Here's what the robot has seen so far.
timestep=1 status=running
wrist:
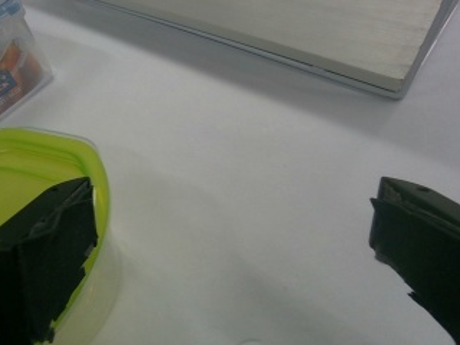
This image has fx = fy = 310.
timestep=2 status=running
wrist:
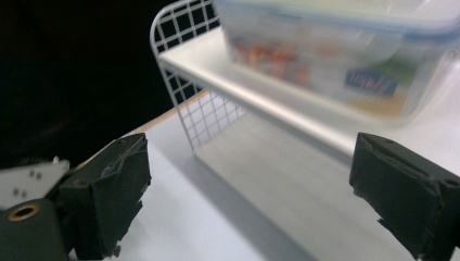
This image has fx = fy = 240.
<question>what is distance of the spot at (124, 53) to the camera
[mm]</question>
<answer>Somewhere near 1115 millimeters.</answer>
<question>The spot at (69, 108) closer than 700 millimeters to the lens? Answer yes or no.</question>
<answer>no</answer>
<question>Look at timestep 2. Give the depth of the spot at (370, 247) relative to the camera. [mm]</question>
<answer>About 272 millimeters.</answer>
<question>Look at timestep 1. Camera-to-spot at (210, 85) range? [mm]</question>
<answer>Somewhere near 242 millimeters.</answer>
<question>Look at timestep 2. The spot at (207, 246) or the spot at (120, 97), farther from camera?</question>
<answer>The spot at (120, 97) is farther.</answer>
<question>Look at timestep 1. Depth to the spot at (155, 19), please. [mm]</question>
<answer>It's 302 millimeters away.</answer>
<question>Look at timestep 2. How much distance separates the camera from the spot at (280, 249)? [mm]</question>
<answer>Close to 303 millimeters.</answer>
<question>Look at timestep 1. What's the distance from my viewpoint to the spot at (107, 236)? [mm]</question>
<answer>I'd say 171 millimeters.</answer>
